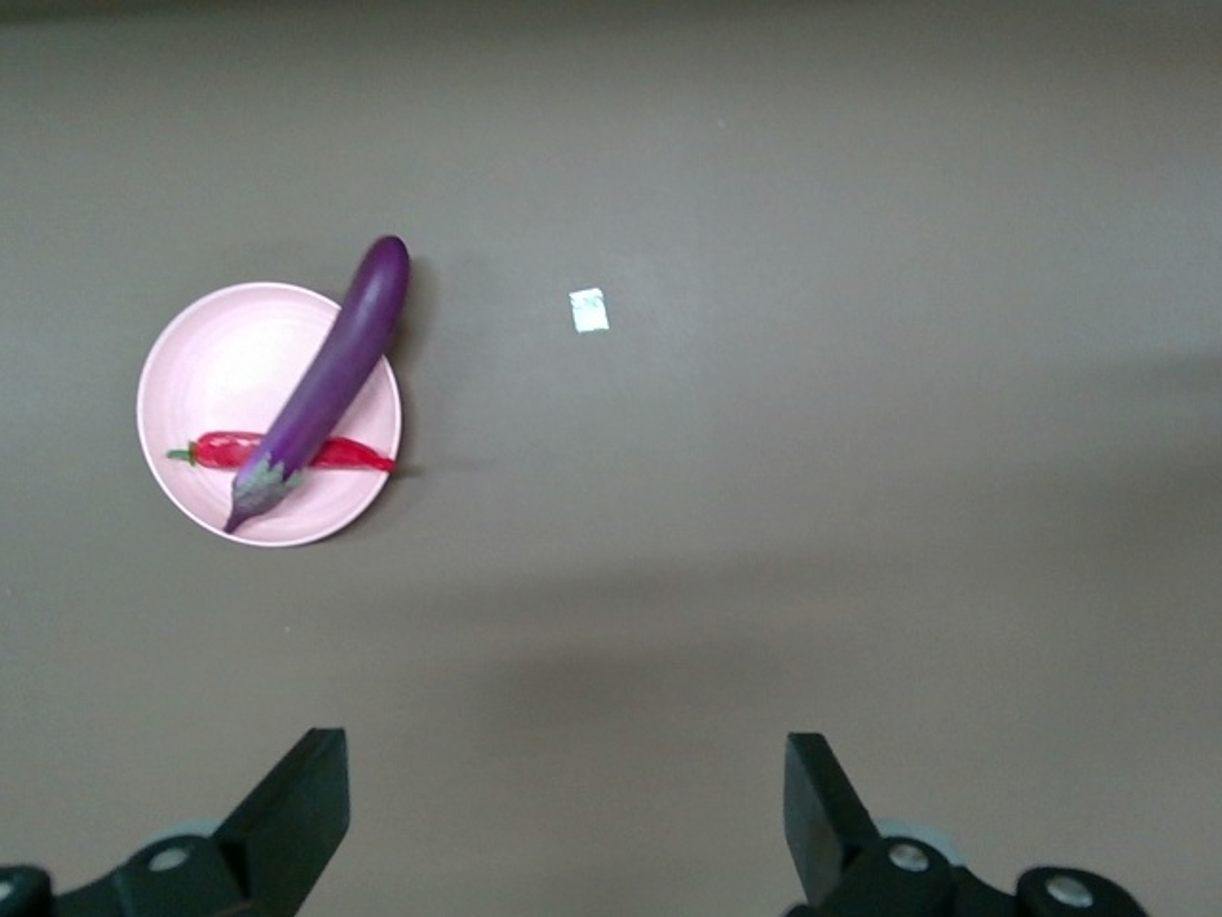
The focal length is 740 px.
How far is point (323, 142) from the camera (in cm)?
56.1
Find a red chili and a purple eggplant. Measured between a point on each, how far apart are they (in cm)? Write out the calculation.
Red chili: at (222, 447), depth ≈ 53.9 cm
Purple eggplant: at (358, 339), depth ≈ 51.7 cm
Offset across the image ≈ 13.2 cm
Depth offset = 53.9 - 51.7 = 2.2 cm
Distance = √(offset across the image² + depth offset²) = √(13.2² + 2.2²) = 13.4 cm
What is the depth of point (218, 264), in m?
0.568
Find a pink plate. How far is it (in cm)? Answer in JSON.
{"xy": [226, 363], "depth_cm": 56.8}
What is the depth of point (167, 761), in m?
0.598
